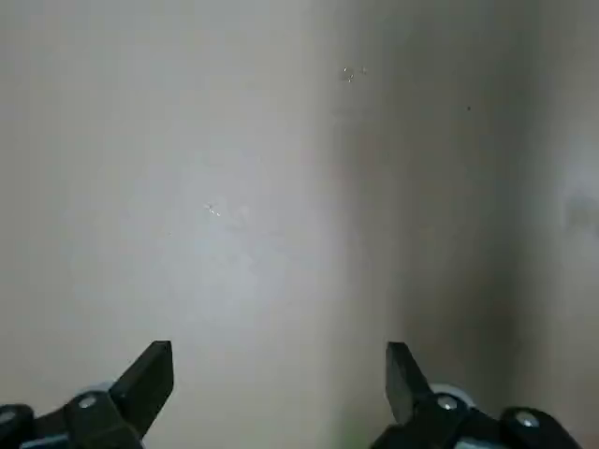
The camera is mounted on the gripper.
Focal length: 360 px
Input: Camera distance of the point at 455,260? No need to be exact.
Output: Depth: 555mm.
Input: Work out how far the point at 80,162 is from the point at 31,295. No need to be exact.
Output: About 231mm.
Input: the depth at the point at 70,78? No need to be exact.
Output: That's 495mm.
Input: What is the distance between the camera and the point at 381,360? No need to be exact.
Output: Its depth is about 589mm.
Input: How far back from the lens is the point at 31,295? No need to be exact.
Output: 565mm from the camera.
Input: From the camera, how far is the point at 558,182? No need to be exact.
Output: 530mm.
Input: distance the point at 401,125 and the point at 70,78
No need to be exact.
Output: ~463mm
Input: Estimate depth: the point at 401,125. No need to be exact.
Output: Depth: 512mm.
